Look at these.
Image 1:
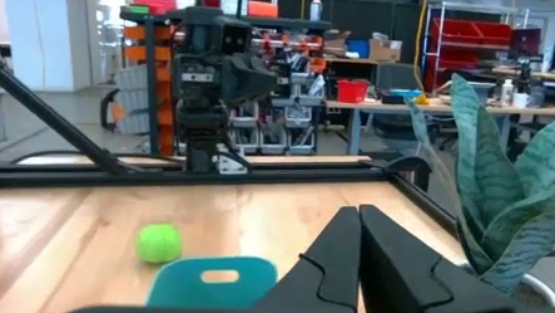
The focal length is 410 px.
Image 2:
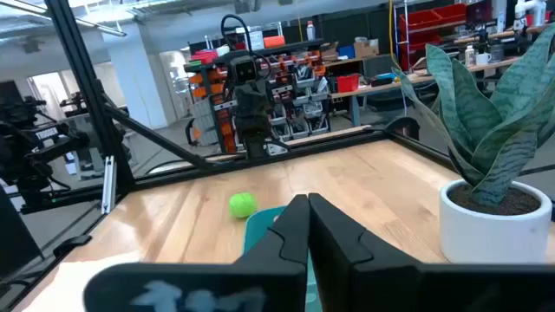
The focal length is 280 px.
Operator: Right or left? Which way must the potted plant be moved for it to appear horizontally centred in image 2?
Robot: left
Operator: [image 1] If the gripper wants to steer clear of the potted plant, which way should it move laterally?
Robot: left
